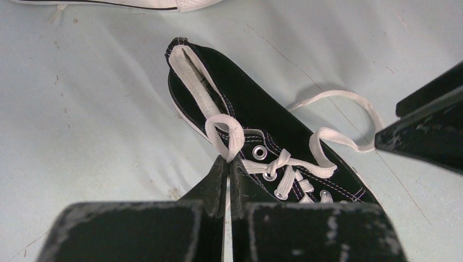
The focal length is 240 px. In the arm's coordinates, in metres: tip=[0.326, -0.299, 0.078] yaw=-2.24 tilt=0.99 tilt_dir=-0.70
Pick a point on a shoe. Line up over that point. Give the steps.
Shoe: pixel (253, 130)
Where the gripper would land: (227, 158)
Offset right in the image ≈ 0.016 m
Offset up in the image ≈ 0.019 m
Image right, in the arm's axes = (cos(yaw), sin(yaw)) = (cos(-2.24), sin(-2.24)) = (-0.620, -0.784)
Image up, in the arm's axes = (-sin(yaw), cos(yaw)) = (0.784, -0.620)
Move = offset right × image right + offset up × image up = 0.016 × (-0.620, -0.784) + 0.019 × (0.784, -0.620) = (0.005, -0.024) m
New position = tip + move = (0.326, -0.299) + (0.005, -0.024) = (0.331, -0.323) m
Distance to move = √(0.005² + (-0.024)²) = 0.025 m
Lined up before the move (within 0.02 m)? 0.025 ≥ 0.02, so no
